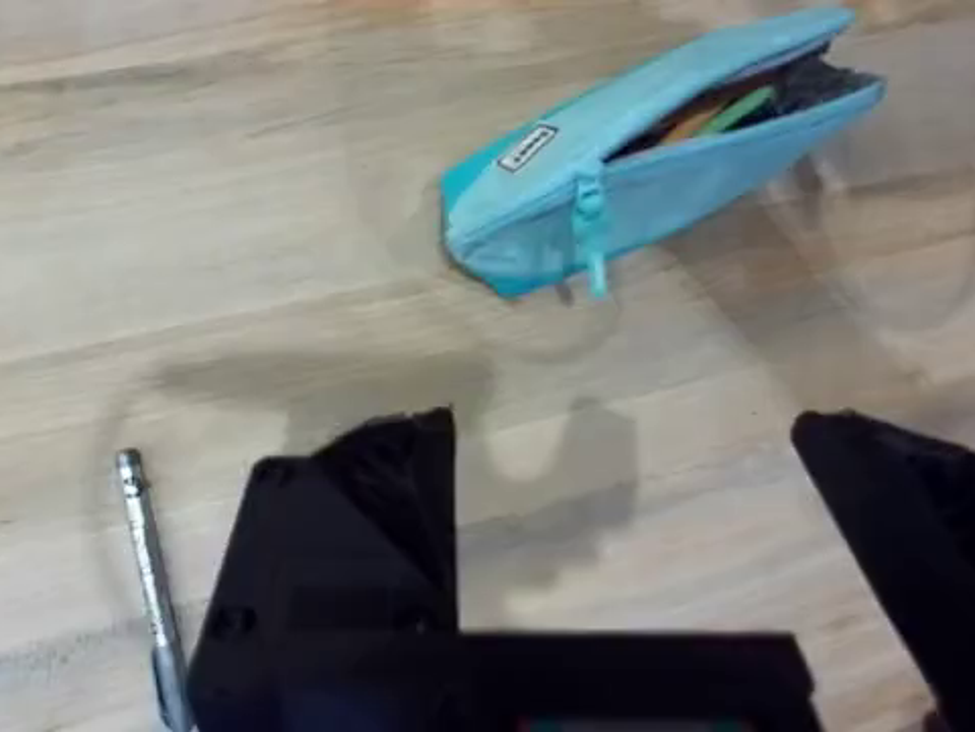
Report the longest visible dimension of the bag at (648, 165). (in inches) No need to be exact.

9

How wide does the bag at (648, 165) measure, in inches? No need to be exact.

3

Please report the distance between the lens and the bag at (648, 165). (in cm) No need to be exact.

33

